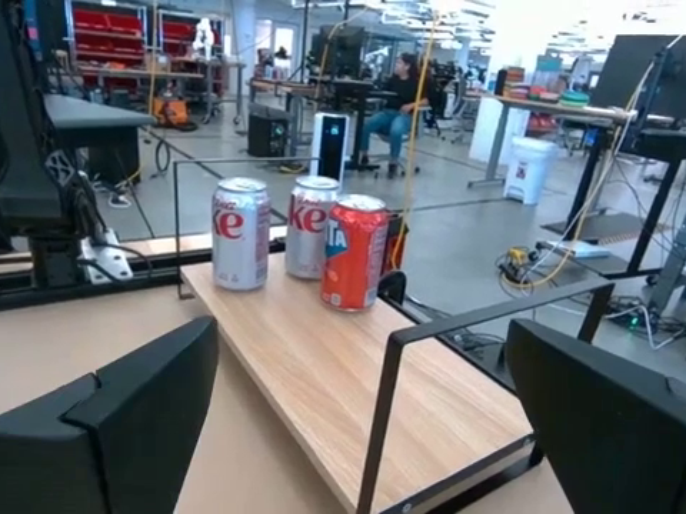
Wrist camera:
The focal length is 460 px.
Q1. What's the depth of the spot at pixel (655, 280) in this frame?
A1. 3.08 m

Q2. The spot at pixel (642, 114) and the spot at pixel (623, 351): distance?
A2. 1.37 m

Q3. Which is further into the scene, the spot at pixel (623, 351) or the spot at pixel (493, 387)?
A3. the spot at pixel (623, 351)

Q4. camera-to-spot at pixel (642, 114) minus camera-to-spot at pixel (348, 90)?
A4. -1.69 m

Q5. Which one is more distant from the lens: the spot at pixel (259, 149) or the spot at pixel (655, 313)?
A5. the spot at pixel (259, 149)

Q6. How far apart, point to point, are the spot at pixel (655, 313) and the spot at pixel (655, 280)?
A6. 0.48 m

